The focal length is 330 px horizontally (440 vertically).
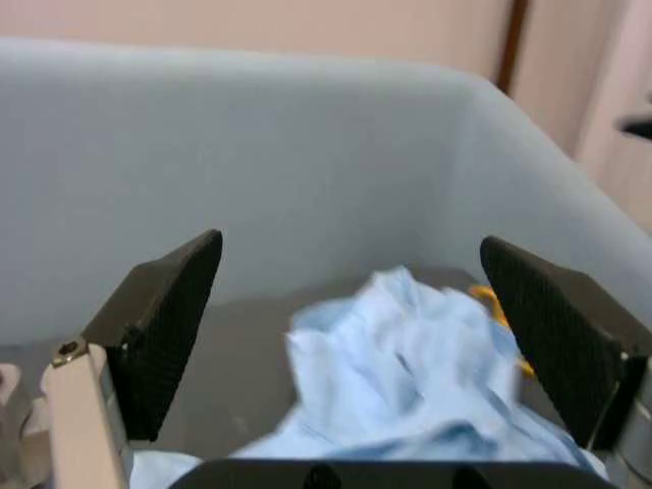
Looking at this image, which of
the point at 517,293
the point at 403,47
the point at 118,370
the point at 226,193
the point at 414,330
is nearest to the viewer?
the point at 118,370

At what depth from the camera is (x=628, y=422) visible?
76mm

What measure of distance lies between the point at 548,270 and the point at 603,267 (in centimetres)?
59.1

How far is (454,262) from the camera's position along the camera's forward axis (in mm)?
828

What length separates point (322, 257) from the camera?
2.543 feet

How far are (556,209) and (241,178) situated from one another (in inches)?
23.23

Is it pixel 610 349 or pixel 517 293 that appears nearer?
pixel 610 349

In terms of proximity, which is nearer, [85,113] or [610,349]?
[610,349]

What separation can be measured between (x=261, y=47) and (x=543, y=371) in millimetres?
729

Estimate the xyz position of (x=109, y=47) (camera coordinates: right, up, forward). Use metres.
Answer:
(-0.346, 0.238, 0.528)

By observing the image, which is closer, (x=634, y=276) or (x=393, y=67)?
(x=634, y=276)

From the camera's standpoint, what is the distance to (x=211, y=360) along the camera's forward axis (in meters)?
0.513

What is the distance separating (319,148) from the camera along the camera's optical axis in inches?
27.57

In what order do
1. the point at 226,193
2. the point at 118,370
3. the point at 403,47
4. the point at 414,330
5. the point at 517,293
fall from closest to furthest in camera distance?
1. the point at 118,370
2. the point at 517,293
3. the point at 414,330
4. the point at 226,193
5. the point at 403,47

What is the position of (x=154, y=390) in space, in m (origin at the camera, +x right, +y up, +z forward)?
(-0.042, -0.027, 0.082)

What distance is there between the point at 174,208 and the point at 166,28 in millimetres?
265

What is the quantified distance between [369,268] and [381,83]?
33.4 cm

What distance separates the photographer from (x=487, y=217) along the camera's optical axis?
0.731 metres

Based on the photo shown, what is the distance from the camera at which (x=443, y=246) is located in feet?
2.807

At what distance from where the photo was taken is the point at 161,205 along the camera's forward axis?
0.599 meters

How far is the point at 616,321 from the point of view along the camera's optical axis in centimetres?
8.0

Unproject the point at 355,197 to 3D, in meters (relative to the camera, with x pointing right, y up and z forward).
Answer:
(0.072, 0.083, 0.768)

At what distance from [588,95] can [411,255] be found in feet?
2.120
